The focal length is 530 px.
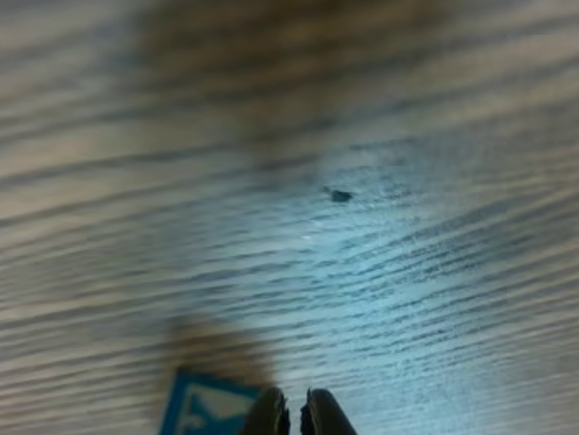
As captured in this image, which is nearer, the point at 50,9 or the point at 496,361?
the point at 50,9

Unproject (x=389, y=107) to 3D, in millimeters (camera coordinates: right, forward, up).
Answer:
(20, 105, 22)

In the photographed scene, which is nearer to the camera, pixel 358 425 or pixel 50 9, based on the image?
pixel 50 9

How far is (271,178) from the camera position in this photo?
0.374 feet

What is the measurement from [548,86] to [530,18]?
0.046 ft

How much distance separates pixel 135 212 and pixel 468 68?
0.076 m

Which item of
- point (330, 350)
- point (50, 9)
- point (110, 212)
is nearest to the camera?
point (50, 9)

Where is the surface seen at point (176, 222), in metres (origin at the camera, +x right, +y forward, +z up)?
(-0.026, 0.121, -0.001)

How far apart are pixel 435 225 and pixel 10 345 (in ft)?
0.377

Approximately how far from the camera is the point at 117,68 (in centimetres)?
10.2

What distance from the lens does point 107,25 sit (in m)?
0.098

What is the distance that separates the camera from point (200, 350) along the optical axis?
14.2 cm

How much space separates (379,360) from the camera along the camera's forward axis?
0.142 metres

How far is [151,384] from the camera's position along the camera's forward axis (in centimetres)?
14.9

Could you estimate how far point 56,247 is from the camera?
12.5 cm

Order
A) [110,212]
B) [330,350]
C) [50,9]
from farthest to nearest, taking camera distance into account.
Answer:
[330,350]
[110,212]
[50,9]

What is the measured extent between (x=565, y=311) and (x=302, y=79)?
0.088 meters

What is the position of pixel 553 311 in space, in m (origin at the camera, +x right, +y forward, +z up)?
(0.066, 0.132, -0.023)

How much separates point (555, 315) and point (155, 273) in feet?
0.328

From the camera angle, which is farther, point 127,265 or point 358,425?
point 358,425

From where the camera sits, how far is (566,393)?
14.7 centimetres

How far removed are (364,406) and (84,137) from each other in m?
0.104

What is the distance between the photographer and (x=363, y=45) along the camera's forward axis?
0.325 ft
